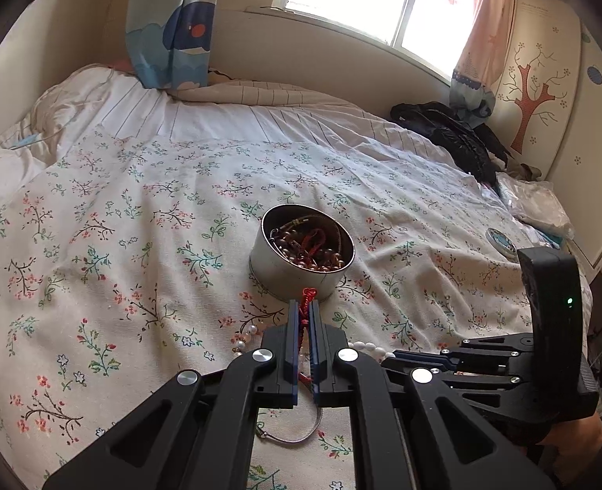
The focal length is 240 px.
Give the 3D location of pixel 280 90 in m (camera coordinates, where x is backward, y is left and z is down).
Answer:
(-0.755, 0.072, -0.566)

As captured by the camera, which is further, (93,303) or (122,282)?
(122,282)

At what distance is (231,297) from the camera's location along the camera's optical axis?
0.202 metres

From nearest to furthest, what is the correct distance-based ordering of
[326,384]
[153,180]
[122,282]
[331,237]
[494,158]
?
1. [326,384]
2. [122,282]
3. [331,237]
4. [153,180]
5. [494,158]

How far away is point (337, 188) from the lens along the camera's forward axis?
389 millimetres

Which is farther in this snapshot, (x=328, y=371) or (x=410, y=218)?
(x=410, y=218)

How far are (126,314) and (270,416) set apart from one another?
144 mm

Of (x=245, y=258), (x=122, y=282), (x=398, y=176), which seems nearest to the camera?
(x=122, y=282)

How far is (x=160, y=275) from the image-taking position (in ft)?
0.618

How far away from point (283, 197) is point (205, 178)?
0.397ft

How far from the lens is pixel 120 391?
0.114 meters

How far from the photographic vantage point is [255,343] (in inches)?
6.94

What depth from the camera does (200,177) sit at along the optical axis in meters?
0.335

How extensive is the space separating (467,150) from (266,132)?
843 millimetres

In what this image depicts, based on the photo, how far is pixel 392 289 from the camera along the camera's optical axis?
0.269 m

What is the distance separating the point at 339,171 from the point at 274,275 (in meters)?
0.323

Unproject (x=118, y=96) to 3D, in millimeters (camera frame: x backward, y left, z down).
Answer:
(-411, 485, -398)

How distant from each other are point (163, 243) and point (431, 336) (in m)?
0.302

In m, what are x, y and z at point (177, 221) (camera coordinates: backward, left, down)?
(-0.243, 0.137, -0.027)

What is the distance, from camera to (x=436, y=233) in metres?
0.357

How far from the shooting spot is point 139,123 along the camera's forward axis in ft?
1.456

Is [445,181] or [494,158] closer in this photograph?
[445,181]

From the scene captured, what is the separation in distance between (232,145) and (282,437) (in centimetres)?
51.5
